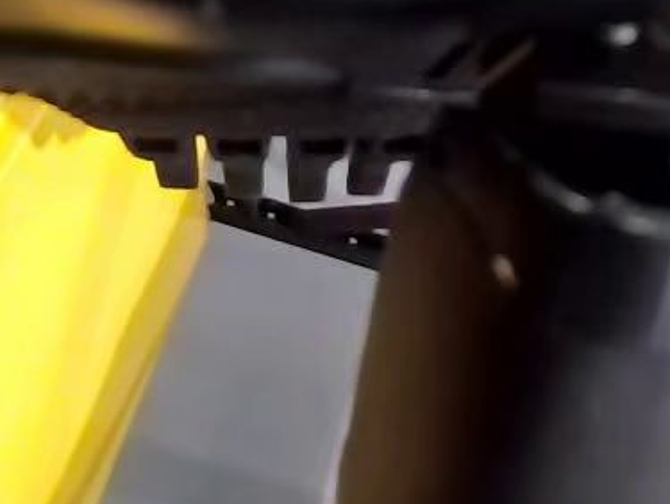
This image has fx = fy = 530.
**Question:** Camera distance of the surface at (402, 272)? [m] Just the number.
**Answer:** 0.066

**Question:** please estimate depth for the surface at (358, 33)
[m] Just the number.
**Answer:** 0.049

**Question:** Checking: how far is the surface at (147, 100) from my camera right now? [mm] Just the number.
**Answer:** 61

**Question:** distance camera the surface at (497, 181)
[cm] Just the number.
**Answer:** 5.3

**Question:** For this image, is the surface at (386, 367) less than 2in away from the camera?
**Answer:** No

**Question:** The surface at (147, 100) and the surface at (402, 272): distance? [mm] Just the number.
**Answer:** 37

